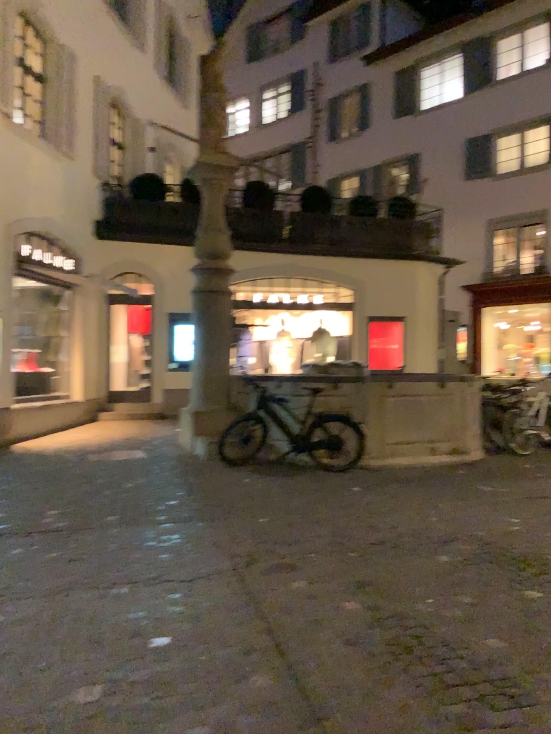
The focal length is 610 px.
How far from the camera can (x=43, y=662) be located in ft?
8.59

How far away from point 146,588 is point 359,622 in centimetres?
124

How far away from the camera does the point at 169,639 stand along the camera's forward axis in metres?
2.82

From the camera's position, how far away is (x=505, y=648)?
109 inches

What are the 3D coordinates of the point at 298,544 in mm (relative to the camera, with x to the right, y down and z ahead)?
(172, 1326, 4355)

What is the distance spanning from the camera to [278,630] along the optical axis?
2918mm

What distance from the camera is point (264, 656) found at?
2662mm

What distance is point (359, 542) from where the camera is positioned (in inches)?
175

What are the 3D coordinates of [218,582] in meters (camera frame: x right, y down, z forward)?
(-0.33, 1.31, 3.58)

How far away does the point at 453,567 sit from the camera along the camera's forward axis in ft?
12.6

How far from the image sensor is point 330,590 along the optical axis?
3.45m

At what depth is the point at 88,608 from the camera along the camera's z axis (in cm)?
320

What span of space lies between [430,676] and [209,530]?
2.46 m

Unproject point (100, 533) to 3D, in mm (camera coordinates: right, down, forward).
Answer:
(-1309, 1314, 4598)
